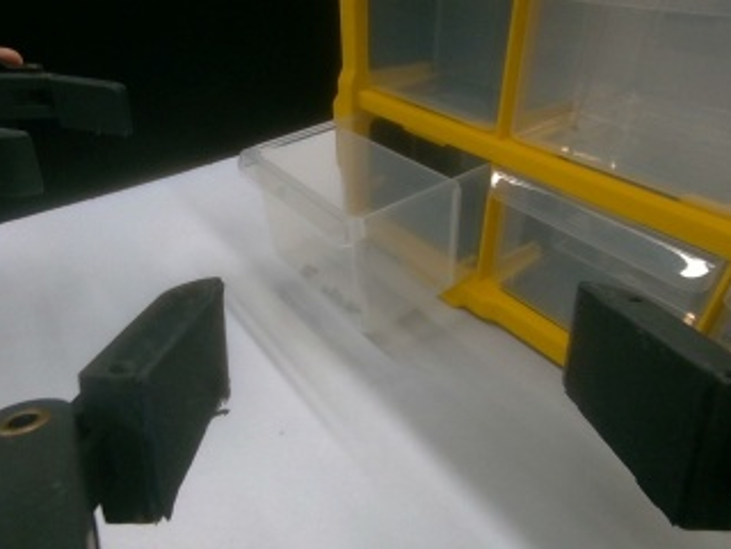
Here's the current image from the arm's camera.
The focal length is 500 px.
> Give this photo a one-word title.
Drawers
> Camera-to-point 489,273 range?
About 12.6 inches.
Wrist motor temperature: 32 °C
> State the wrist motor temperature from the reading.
The wrist motor temperature is 32 °C.
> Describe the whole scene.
A yellow-framed cabinet with clear plastic drawers stands on a white surface, and one of its lower drawers is pulled out. Dark gripper fingers reach in from the left and right, and another dark gripper-like part is at the upper left. The background behind the surface is black.
> Find the distance between the drawer at 371,218 and the camera.
About 9.5 inches.
